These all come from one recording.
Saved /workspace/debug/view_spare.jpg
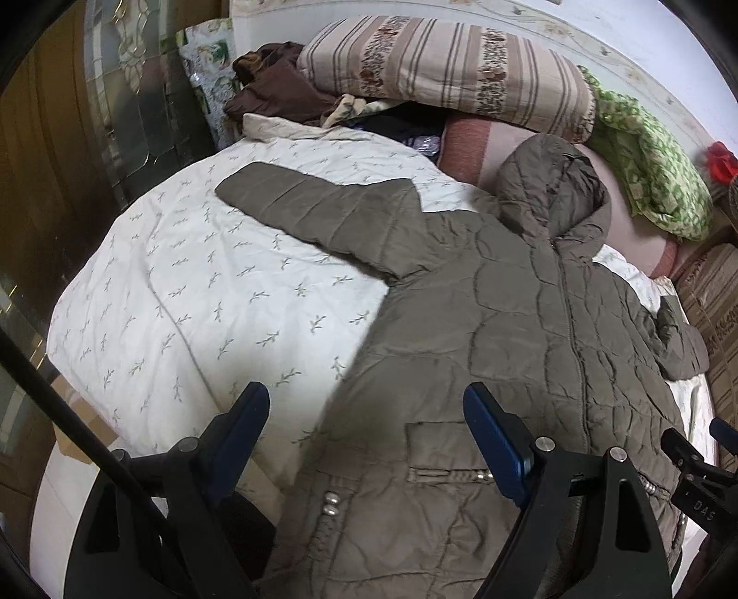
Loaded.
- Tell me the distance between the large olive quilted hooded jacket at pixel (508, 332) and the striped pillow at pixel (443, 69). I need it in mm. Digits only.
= 584
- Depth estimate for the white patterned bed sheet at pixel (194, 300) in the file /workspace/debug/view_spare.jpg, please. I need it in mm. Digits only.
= 294
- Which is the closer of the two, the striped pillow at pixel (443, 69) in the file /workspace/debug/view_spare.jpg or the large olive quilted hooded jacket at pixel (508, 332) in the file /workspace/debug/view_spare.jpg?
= large olive quilted hooded jacket
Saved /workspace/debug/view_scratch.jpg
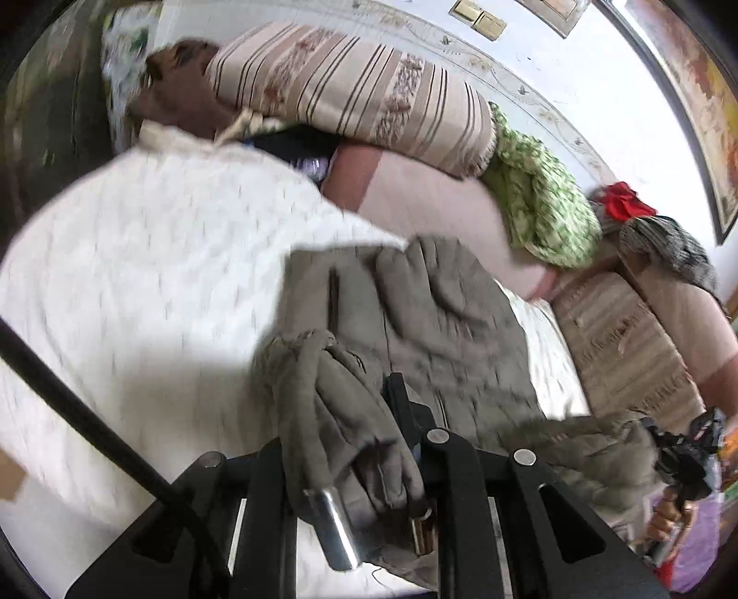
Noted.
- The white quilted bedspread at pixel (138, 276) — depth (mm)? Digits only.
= 300
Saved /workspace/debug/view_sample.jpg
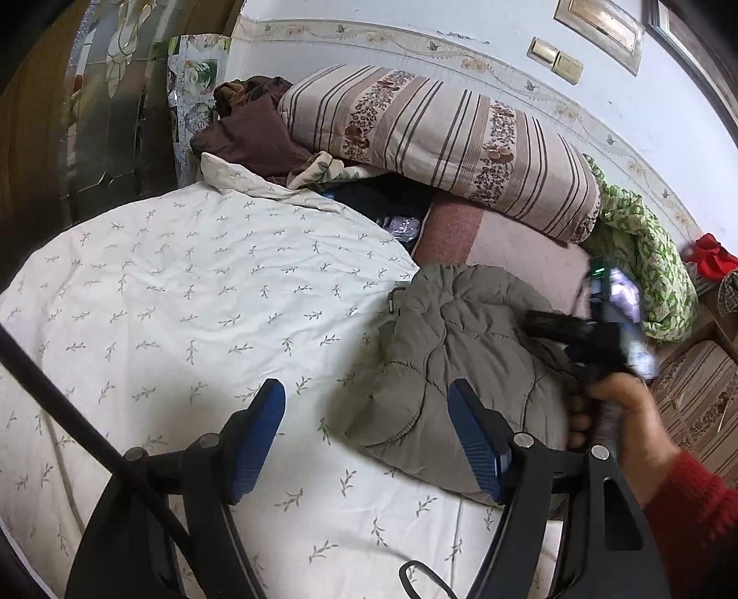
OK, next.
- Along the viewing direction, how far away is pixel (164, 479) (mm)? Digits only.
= 54
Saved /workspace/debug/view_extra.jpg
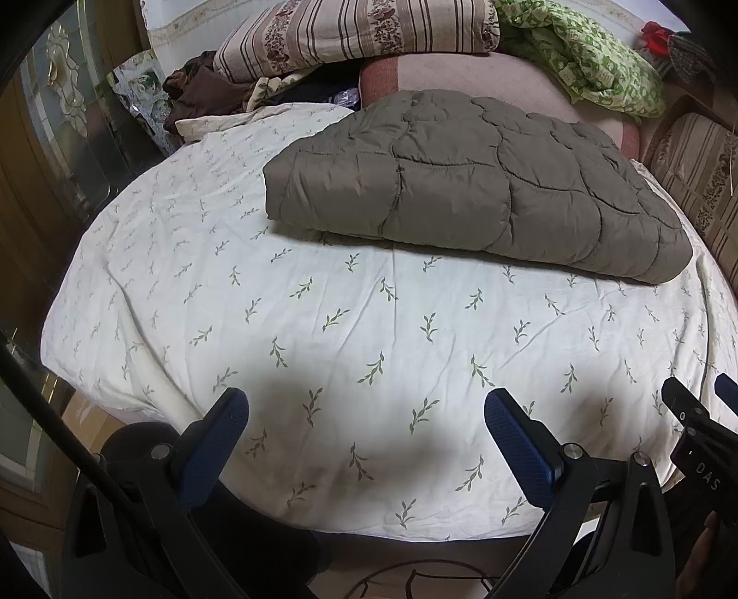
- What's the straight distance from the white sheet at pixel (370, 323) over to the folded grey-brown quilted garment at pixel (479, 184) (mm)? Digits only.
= 145
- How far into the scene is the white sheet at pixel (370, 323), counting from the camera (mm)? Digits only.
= 222
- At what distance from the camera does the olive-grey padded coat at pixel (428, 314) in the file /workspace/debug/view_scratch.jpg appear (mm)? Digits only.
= 386
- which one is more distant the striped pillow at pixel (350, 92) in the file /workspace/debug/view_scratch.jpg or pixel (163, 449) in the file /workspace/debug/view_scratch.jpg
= striped pillow at pixel (350, 92) in the file /workspace/debug/view_scratch.jpg
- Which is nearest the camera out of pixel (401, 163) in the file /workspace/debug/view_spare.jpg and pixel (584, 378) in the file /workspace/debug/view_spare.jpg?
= pixel (584, 378) in the file /workspace/debug/view_spare.jpg
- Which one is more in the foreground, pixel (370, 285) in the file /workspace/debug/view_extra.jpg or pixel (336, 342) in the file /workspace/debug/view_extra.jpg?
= pixel (336, 342) in the file /workspace/debug/view_extra.jpg
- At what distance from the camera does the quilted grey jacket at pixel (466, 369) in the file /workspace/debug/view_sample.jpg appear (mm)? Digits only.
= 227
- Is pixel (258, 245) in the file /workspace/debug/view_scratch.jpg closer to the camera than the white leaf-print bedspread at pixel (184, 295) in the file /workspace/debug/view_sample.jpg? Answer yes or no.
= No
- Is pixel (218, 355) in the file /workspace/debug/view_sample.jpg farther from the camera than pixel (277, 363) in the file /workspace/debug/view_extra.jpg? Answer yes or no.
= Yes
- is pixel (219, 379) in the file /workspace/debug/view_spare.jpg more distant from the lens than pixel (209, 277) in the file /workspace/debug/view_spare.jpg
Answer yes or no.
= No
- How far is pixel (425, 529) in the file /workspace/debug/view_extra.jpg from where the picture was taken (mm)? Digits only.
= 147
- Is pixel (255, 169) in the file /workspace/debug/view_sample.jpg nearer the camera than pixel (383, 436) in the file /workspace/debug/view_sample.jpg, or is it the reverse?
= pixel (383, 436) in the file /workspace/debug/view_sample.jpg
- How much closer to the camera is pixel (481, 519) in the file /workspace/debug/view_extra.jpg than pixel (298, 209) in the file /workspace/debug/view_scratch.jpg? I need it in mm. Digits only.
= 423
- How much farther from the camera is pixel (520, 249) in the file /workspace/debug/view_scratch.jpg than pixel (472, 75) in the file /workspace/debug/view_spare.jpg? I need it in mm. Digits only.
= 303
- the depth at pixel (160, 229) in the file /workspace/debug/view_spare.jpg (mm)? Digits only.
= 368
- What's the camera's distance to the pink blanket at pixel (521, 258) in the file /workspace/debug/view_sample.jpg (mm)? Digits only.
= 521
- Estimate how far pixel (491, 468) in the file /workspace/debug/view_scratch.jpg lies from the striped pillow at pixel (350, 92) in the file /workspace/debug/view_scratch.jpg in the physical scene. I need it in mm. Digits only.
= 685
